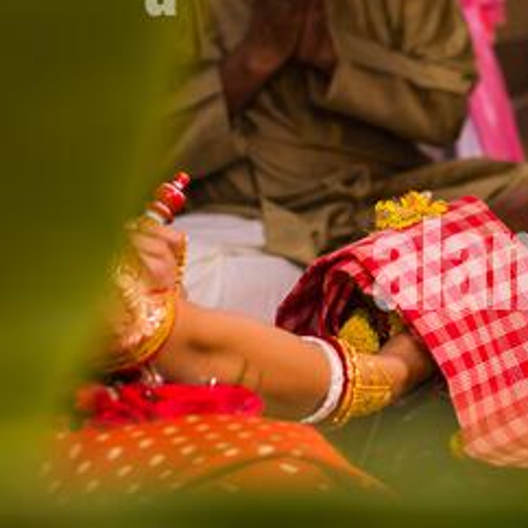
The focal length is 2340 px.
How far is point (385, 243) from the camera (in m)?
2.116
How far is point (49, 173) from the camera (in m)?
1.332
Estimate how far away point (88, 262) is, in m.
1.367
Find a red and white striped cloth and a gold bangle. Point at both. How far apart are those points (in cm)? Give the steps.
Red and white striped cloth: at (518, 361), depth ≈ 206.3 cm
Gold bangle: at (361, 387), depth ≈ 200.9 cm
Difference across the image ≈ 13.7 cm
Depth difference = 206.3 − 200.9 = 5.4 cm
Straight-line distance = √(difference across the image² + depth difference²) = √(13.7² + 5.4²) = 14.7 cm
